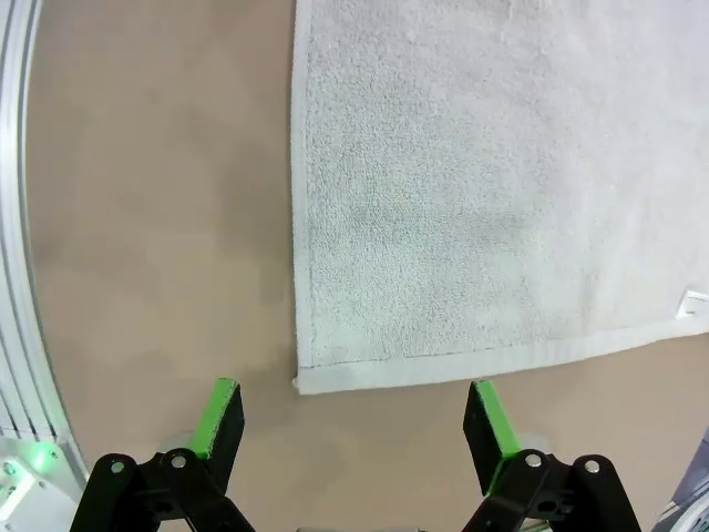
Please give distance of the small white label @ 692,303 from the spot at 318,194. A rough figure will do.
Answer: 30 cm
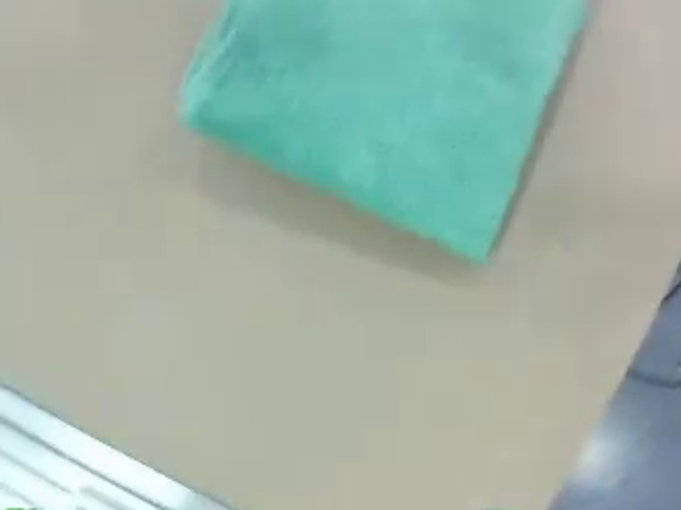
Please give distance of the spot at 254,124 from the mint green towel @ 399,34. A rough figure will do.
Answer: 8 cm
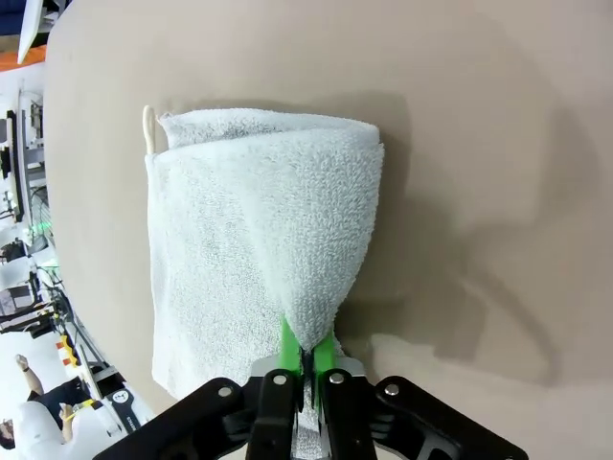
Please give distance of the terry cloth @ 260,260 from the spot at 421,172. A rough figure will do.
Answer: 8 cm
